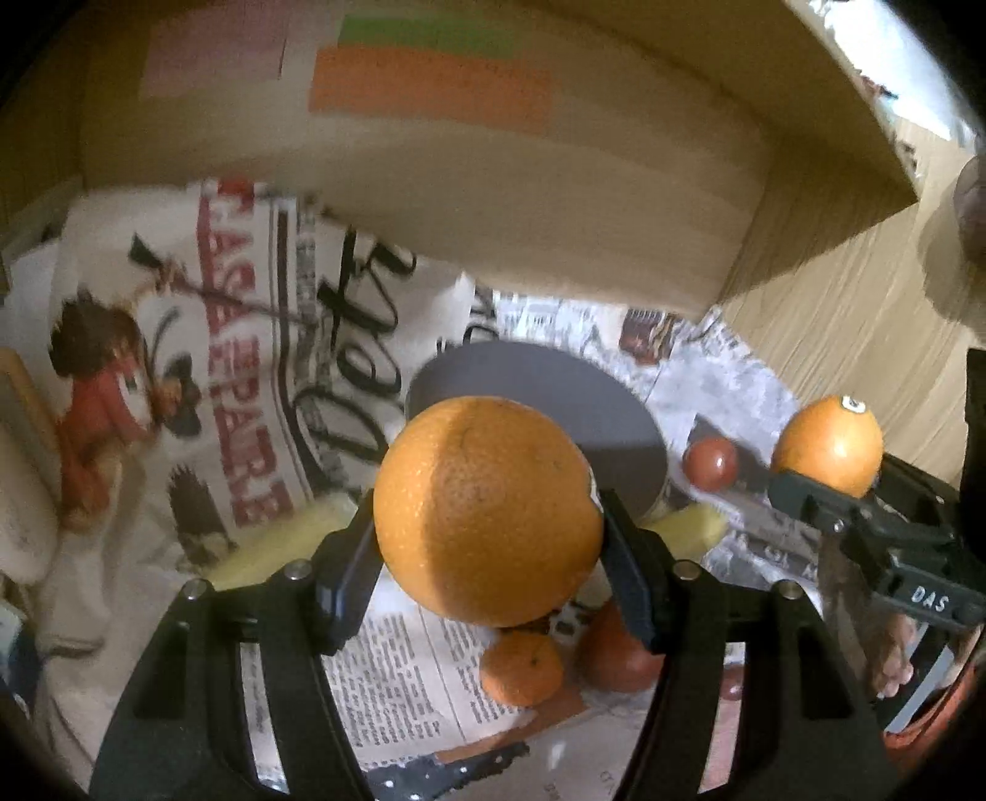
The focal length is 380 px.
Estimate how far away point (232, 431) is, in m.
0.21
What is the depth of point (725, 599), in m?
0.06
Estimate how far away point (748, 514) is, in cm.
25.1
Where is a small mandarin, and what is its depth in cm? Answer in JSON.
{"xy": [521, 668], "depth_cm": 12.5}
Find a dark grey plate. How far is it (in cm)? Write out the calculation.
Location: (554, 394)
Opposite edges: (431, 360), (668, 464)
Size in pixels = √((668 - 431)² + (464 - 360)²) = 259 px
Physical size ≈ 19.7 cm
Depth = focal length × physical size / size in pixels = 380 × 19.7 / 259 = 28.9 cm
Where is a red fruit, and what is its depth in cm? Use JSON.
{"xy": [616, 653], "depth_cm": 13.2}
